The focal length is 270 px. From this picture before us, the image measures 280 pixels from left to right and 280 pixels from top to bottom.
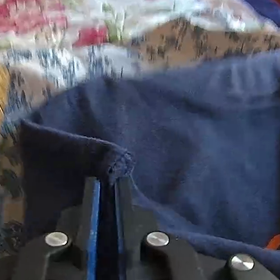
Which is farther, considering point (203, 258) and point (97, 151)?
point (97, 151)

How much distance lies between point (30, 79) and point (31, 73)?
12 mm

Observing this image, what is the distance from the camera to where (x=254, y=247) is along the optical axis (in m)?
0.12

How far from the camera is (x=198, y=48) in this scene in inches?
19.08

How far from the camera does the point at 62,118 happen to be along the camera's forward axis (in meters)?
0.16

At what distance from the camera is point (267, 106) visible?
0.588 feet

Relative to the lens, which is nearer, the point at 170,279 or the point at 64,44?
the point at 170,279

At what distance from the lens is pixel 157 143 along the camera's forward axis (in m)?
0.16

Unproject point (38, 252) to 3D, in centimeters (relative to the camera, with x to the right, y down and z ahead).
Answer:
(-2.8, 3.3, 7.0)

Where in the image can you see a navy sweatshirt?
[199, 122]

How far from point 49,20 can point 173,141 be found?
689 millimetres

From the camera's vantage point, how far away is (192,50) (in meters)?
0.49

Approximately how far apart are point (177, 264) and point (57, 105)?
0.422 feet

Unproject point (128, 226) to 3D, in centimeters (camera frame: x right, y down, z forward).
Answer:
(-0.4, 3.0, 9.2)

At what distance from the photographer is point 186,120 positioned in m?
0.17

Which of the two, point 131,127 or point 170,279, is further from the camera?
point 131,127

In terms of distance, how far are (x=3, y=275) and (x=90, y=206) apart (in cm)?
4.1

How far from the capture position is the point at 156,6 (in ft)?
2.44
